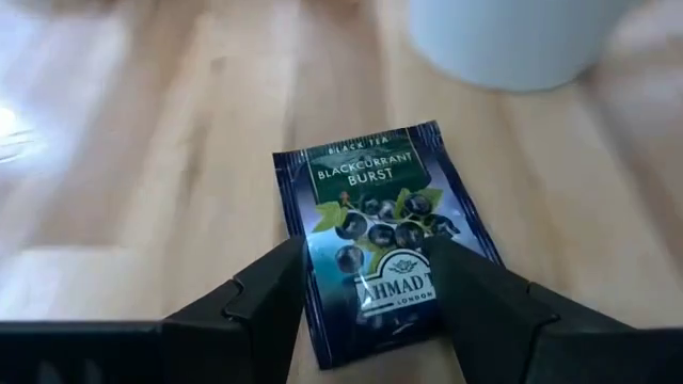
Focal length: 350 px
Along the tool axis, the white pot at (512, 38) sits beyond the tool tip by 1.6 inches.
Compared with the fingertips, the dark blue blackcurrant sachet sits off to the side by 0.1 inches right.
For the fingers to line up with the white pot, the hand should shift 2.0 inches right.
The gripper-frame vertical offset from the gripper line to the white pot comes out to 2.6 inches up.
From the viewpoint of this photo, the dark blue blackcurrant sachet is 4.1 inches away.
